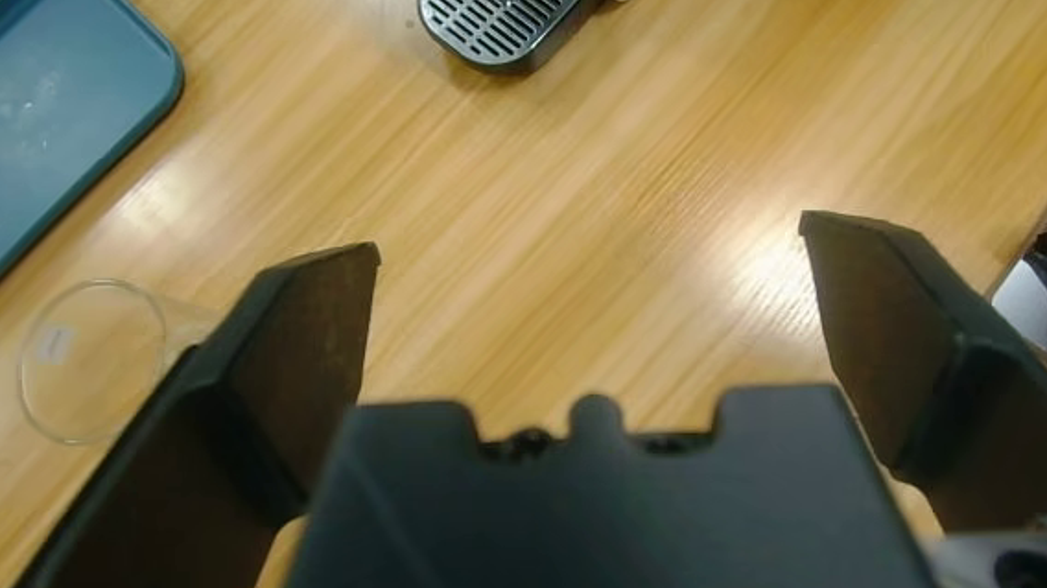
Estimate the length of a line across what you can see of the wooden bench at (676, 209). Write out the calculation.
Actual size ~ 57.9 cm
Endpoints: (74, 209), (1044, 209)
Size in the image = 1044 - 74 = 970 px
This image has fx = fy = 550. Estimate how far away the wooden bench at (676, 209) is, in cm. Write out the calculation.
Depth = focal length * actual size / size in the image = 550 * 57.9 / 970 = 32.8 cm
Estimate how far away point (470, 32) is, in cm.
32.0
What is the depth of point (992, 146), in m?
0.318
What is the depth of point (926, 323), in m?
0.080
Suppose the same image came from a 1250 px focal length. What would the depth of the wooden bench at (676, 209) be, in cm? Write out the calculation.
Depth = focal length * actual size / size in the image = 1250 * 57.9 / 970 = 74.6 cm
